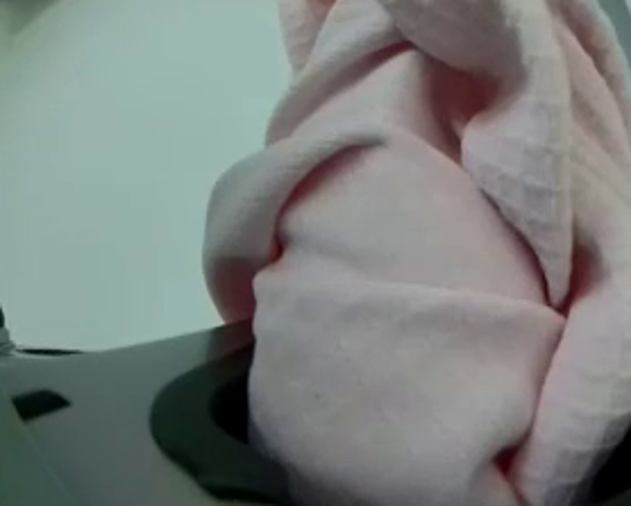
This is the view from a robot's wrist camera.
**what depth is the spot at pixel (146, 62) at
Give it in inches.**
42.9 in

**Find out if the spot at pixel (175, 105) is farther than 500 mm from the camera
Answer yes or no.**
yes

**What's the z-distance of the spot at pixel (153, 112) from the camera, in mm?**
1046 mm

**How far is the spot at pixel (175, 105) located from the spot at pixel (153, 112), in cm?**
9.9 cm

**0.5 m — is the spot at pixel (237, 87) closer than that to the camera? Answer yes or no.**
no

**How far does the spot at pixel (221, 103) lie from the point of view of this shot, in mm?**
924 mm

